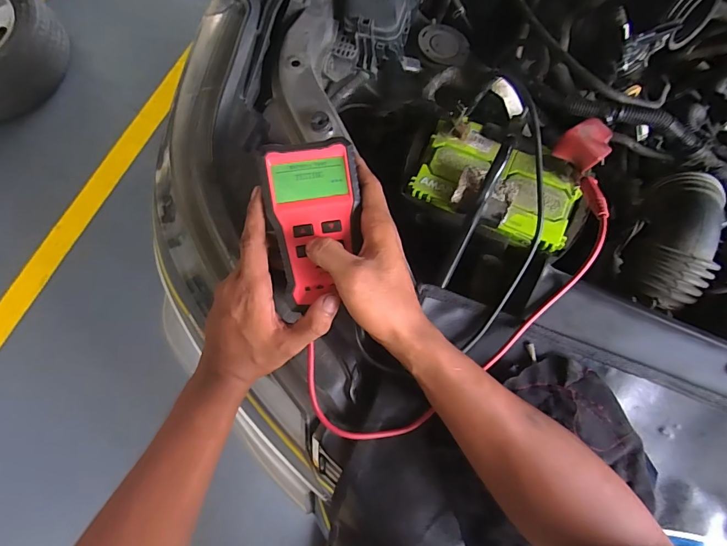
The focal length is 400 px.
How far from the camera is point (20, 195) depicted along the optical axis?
167.0 cm

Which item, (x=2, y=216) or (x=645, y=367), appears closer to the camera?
(x=645, y=367)

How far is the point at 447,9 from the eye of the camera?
0.696m

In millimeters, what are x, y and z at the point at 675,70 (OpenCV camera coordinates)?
(494, -320, 635)

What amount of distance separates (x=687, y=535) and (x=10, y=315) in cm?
180.3

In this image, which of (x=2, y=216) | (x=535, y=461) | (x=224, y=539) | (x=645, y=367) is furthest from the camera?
(x=2, y=216)

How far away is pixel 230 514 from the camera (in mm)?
1155

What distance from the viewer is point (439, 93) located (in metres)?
0.563

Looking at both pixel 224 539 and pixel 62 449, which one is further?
pixel 62 449

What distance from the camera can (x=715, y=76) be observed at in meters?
0.574

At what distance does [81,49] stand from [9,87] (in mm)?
318

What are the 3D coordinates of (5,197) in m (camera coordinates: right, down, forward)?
(-1.469, -0.308, 1.648)

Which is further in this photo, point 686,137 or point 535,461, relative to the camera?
point 686,137

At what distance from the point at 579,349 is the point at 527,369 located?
0.055 m

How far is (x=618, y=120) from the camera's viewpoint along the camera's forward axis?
493mm

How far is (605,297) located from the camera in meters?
0.400

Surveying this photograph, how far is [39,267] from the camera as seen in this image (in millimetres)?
1408

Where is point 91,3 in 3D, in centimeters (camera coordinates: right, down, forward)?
(-121.9, -120.7, 179.5)

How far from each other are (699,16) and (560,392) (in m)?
0.535

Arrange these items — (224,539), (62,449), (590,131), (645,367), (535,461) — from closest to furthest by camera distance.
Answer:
1. (535,461)
2. (645,367)
3. (590,131)
4. (224,539)
5. (62,449)

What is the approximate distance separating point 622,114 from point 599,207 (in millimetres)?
172

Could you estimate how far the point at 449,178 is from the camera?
48.3 centimetres

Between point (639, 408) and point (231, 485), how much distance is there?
3.752ft
